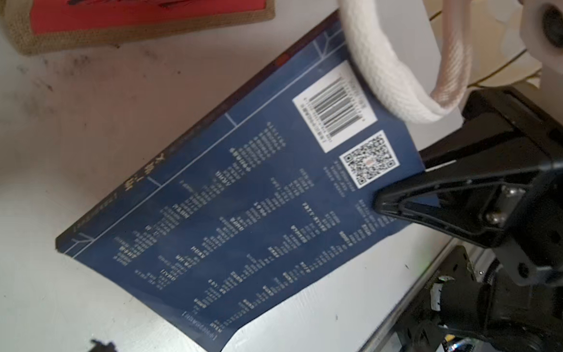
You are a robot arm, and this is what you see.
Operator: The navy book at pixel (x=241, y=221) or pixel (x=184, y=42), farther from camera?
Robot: pixel (x=184, y=42)
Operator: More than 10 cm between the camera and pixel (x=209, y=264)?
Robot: yes
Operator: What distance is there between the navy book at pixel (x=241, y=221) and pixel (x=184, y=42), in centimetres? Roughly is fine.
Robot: 20 cm
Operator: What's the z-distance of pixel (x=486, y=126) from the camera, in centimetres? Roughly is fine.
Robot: 21 cm
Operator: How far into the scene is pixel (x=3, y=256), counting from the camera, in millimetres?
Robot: 204 mm
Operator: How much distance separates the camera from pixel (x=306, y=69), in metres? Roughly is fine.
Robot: 0.15 m
